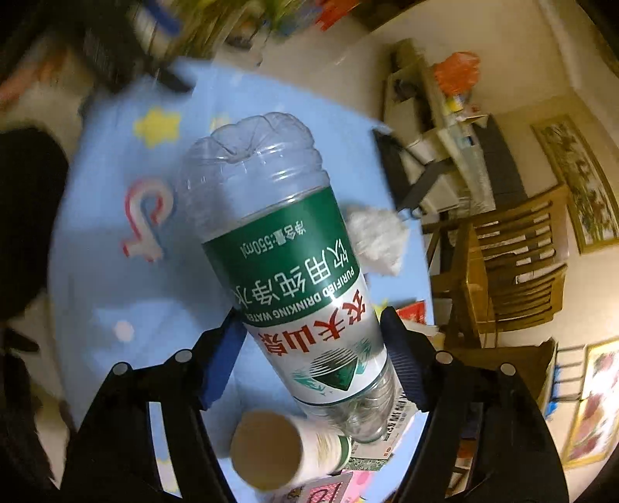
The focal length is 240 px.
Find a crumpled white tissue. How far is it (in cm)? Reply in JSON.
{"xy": [377, 240], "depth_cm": 19.3}
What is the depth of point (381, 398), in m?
0.104
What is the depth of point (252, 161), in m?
0.076
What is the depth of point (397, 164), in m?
0.311
